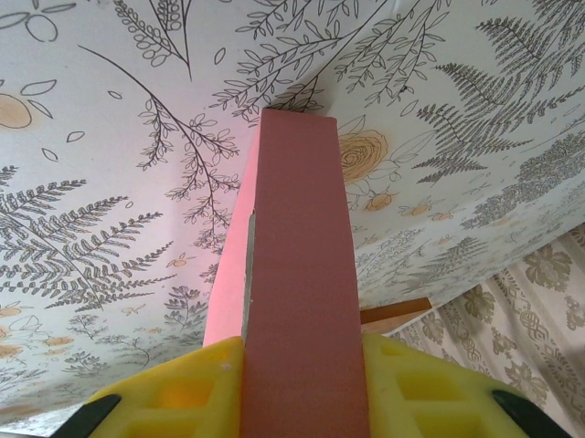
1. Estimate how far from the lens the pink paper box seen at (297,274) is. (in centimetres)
8.9 cm
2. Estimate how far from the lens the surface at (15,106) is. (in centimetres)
10.1 cm
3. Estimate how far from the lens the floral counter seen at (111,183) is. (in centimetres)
13.9 cm
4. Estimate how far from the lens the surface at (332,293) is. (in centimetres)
8.8 cm
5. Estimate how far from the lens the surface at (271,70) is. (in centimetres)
11.6 cm
